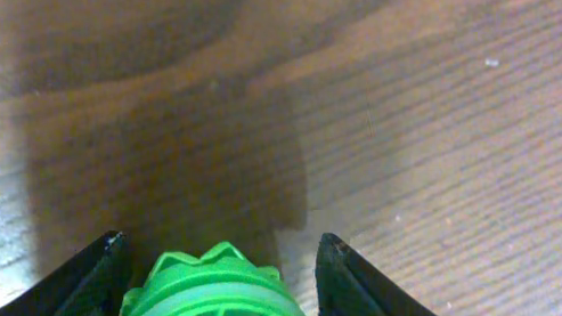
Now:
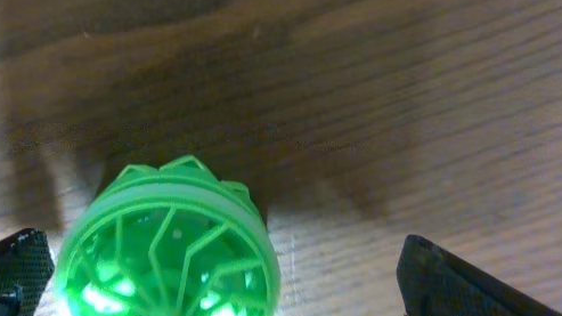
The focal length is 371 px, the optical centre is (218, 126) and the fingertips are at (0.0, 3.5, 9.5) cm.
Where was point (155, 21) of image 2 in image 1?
[110, 76]
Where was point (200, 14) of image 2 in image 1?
[155, 69]
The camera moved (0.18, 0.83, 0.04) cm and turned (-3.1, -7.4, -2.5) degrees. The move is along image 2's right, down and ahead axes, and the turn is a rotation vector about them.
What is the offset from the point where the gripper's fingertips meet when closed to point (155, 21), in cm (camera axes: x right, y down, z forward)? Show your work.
Same point in image 1: (110, 76)
Lens distortion: small
Without the rotation = (110, 76) rotated by (3.1, 7.4, 2.5) degrees = (162, 54)
Disparity in y = 54 − 21 = 33 px
Pixels from centre = 54 − 126 = -72 px
Depth = (focal length × move down − pixels from centre × move ahead) ÷ disparity = (371 × 0.83 − (-72) × 0.04) ÷ 33 = (307.93 − (-2.88)) ÷ 33 = 310.81 ÷ 33 = 9.4 cm
Right of the camera = (x − centre x) × depth ÷ focal length = (155 − 218) × 9.4 ÷ 371 = -1.6 cm
Down from the camera = (y − centre y) × depth ÷ focal length = (21 − 126) × 9.4 ÷ 371 = -2.7 cm
From the fingertips = (right, down, depth) − fingertips = (-1.6, -2.7, 9.4) − (0.0, 3.5, 9.5) = (-1.6, -6.2, -0.1) cm
Is that point where the fingertips would close? no
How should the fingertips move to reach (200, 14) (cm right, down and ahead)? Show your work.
Same point in image 1: (155, 69)
Lens distortion: small
Without the rotation = (155, 69) rotated by (3.1, 7.4, 2.5) degrees = (206, 47)
Disparity in y = 47 − 14 = 33 px
Pixels from centre = 47 − 126 = -79 px
Depth = (focal length × move down − pixels from centre × move ahead) ÷ disparity = (371 × 0.83 − (-79) × 0.04) ÷ 33 = (307.93 − (-3.16)) ÷ 33 = 311.09 ÷ 33 = 9.4 cm
Right of the camera = (x − centre x) × depth ÷ focal length = (200 − 218) × 9.4 ÷ 371 = -0.5 cm
Down from the camera = (y − centre y) × depth ÷ focal length = (14 − 126) × 9.4 ÷ 371 = -2.8 cm
From the fingertips = (right, down, depth) − fingertips = (-0.5, -2.8, 9.4) − (0.0, 3.5, 9.5) = (-0.5, -6.3, -0.1) cm
Is that point where the fingertips would close? no
